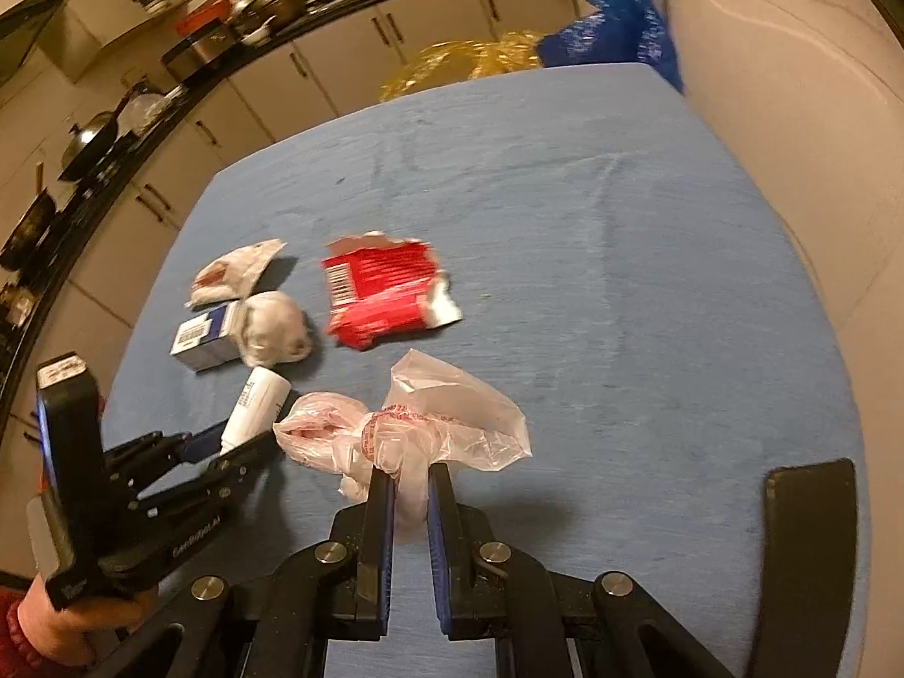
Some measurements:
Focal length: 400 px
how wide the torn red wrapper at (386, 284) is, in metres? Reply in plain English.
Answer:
roughly 0.086 m
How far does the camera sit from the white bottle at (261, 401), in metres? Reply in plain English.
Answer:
Depth: 0.250 m.
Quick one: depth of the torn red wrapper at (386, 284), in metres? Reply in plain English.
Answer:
It's about 0.289 m away.
